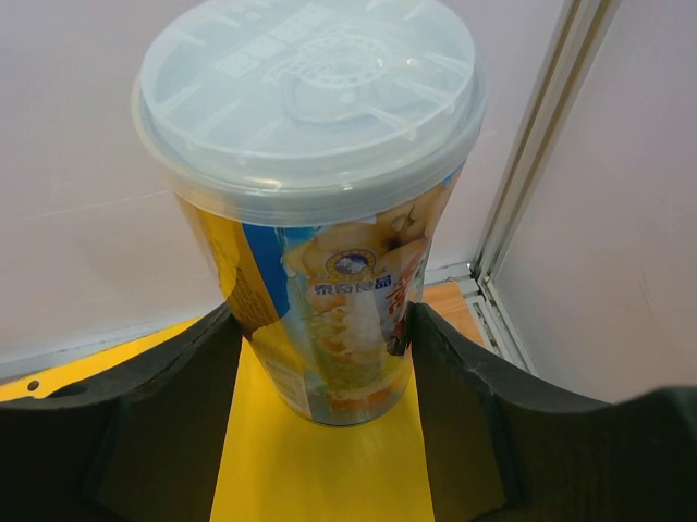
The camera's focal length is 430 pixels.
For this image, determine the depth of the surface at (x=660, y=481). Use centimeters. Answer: 3.8cm
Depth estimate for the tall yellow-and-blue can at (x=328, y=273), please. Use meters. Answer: 0.071m
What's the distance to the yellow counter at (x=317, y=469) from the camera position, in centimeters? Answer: 16.6cm
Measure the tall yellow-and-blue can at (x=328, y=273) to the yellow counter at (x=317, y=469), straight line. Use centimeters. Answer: 12.5cm
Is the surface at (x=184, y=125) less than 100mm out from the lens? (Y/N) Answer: Y
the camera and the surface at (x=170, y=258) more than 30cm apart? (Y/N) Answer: Y
